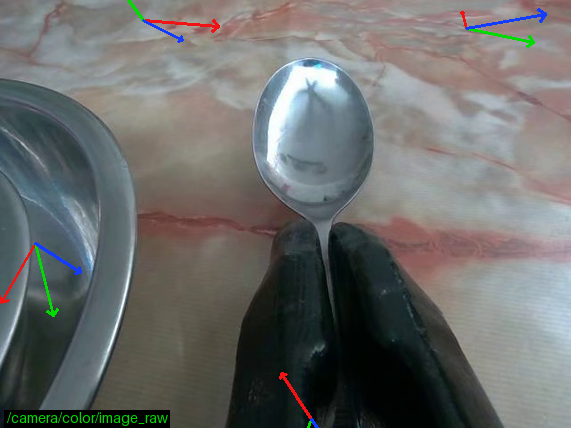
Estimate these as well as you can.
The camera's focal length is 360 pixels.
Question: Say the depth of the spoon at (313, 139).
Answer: About 0.13 m

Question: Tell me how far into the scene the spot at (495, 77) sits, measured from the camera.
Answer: About 0.17 m

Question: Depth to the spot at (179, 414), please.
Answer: About 0.09 m

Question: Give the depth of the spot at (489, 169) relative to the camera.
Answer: About 0.13 m

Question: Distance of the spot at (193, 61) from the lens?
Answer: About 0.20 m

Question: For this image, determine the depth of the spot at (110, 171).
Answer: About 0.09 m

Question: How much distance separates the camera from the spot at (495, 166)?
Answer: About 0.13 m

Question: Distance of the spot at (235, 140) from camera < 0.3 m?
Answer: Yes

